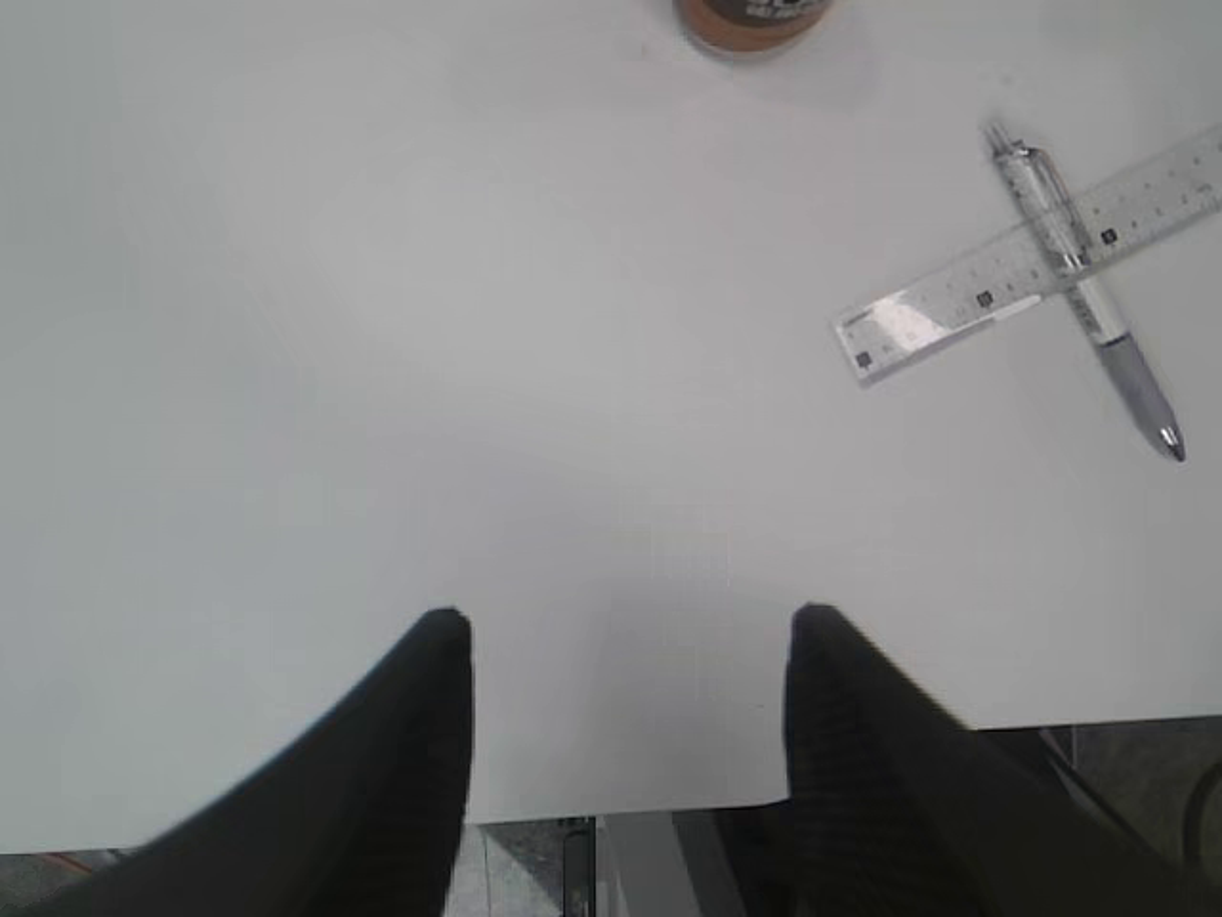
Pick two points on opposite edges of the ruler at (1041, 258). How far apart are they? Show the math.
True size: about 3.0 cm
Edges: (1023, 221), (1058, 292)
Size in pixels = sqrt((1058 - 1023)^2 + (292 - 221)^2) = 79 px
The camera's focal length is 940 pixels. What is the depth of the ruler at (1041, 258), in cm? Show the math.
Distance from the camera = focal length * true size / size in pixels = 940 * 3.0 / 79 = 35.7 cm
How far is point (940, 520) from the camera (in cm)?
36.5
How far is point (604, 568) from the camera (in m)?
0.36
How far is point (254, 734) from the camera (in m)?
0.35
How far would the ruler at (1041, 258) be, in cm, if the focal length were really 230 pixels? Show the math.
Distance from the camera = focal length * true size / size in pixels = 230 * 3.0 / 79 = 8.7 cm
